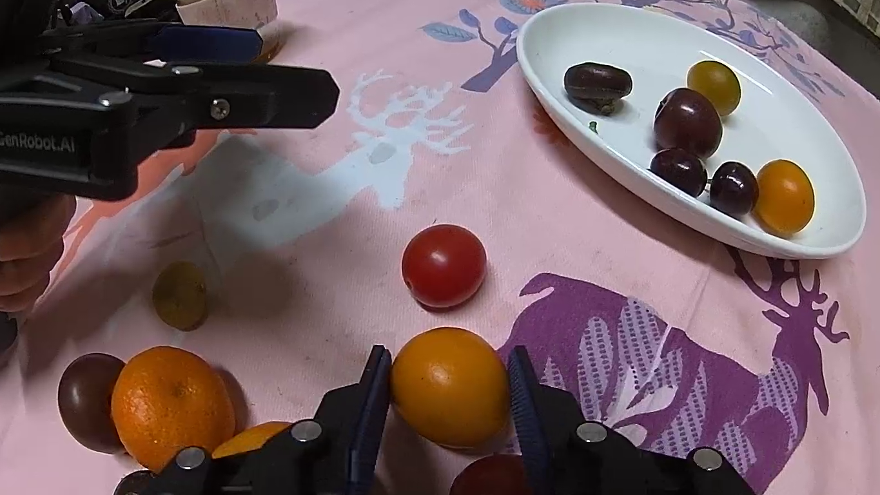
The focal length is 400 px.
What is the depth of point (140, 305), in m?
0.148
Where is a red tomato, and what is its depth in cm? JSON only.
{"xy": [442, 262], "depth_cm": 13.7}
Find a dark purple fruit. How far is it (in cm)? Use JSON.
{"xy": [686, 119], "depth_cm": 16.5}
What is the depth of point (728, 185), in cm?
15.0
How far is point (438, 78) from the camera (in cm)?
23.8
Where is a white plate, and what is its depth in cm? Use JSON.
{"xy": [775, 122], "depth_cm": 21.4}
